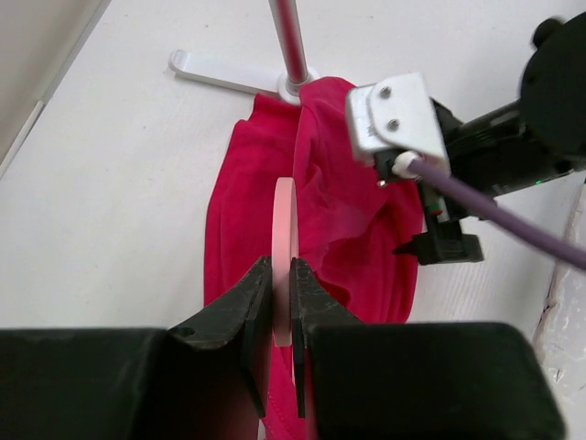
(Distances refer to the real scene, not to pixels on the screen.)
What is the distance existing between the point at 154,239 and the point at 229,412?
0.420 m

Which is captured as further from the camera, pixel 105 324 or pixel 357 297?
pixel 105 324

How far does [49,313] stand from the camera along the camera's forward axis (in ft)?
1.451

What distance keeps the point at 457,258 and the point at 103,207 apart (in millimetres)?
428

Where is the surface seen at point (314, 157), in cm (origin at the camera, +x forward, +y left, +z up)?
(32.7, -1.7, 6.2)

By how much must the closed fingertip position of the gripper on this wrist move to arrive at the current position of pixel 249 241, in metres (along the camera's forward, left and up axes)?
(0.269, 0.048, -0.003)

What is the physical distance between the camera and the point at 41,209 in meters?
0.477

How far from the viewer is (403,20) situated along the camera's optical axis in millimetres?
476

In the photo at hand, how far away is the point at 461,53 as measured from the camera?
1.498ft

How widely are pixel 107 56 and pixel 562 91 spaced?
22.55 inches

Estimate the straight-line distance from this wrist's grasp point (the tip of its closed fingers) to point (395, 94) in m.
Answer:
0.112

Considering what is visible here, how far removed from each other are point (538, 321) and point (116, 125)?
0.573 meters

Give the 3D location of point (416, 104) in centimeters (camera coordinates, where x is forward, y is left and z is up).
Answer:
(18.9, -6.4, 6.4)

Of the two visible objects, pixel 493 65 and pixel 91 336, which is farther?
pixel 493 65

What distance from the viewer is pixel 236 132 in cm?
45.0

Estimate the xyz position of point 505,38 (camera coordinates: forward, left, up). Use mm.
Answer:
(454, -270, 240)

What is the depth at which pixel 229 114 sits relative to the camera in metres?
0.476

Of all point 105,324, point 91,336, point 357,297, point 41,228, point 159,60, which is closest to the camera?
point 91,336

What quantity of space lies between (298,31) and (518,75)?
11.49 inches

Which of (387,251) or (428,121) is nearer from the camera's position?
(428,121)

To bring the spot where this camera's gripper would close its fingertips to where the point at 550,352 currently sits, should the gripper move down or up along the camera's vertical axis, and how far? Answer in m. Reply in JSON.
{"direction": "down", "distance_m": 0.115}

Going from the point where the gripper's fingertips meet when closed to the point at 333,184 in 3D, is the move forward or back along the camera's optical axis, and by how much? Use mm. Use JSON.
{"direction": "forward", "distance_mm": 211}

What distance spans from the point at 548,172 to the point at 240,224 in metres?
0.304

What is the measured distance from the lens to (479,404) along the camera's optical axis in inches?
1.15

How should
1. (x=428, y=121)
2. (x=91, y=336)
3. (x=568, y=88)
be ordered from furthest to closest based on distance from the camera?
1. (x=428, y=121)
2. (x=568, y=88)
3. (x=91, y=336)

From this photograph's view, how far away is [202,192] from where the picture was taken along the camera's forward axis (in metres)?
0.454

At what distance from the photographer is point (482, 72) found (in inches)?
17.61
